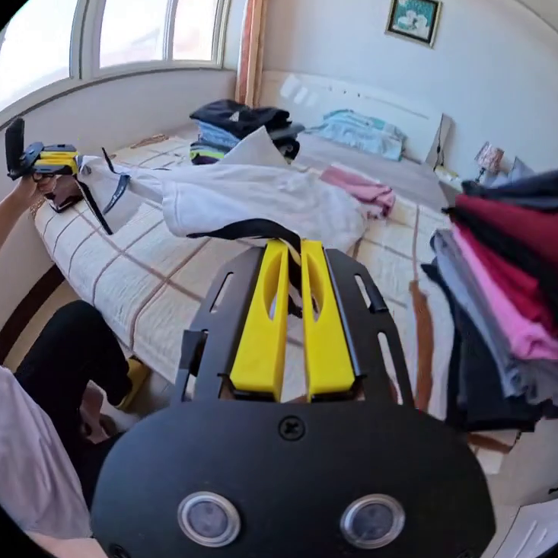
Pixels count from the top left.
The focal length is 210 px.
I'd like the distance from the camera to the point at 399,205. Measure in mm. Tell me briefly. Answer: Along the camera's viewing axis, the point at 399,205 is 798 mm out.
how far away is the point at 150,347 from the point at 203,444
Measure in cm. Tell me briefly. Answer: The distance of the point at 203,444 from the point at 150,347 is about 43.8 cm.
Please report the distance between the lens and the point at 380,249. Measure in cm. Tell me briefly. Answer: Relative to the camera, the point at 380,249 sits at a depth of 59.0 cm.
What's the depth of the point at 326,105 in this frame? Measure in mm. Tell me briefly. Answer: Looking through the camera, the point at 326,105 is about 1663 mm away.
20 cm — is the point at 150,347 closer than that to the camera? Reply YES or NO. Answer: NO
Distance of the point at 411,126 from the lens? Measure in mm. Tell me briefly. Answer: Relative to the camera, the point at 411,126 sits at a depth of 1437 mm.
